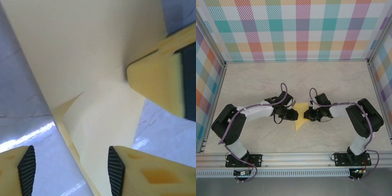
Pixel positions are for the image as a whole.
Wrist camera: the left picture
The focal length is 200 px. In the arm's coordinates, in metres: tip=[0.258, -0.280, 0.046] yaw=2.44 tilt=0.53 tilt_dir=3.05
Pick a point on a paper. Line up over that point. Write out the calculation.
Paper: at (98, 125)
Where the gripper would land: (49, 133)
Gap right in the image ≈ 0.034 m
Gap up in the image ≈ -0.001 m
Image right, in the arm's axes = (cos(yaw), sin(yaw)) = (cos(2.44), sin(2.44)) = (-0.764, 0.645)
Image up, in the arm's axes = (-sin(yaw), cos(yaw)) = (-0.645, -0.764)
Move = gap right × image right + gap up × image up = 0.034 × (-0.764, 0.645) + (-0.001) × (-0.645, -0.764) = (-0.025, 0.023) m
New position = tip + move = (0.258, -0.280) + (-0.025, 0.023) = (0.233, -0.257) m
Length of the move = √((-0.025)² + 0.023²) = 0.034 m
Lined up already (within 0.02 m)? 0.034 ≥ 0.02, so no
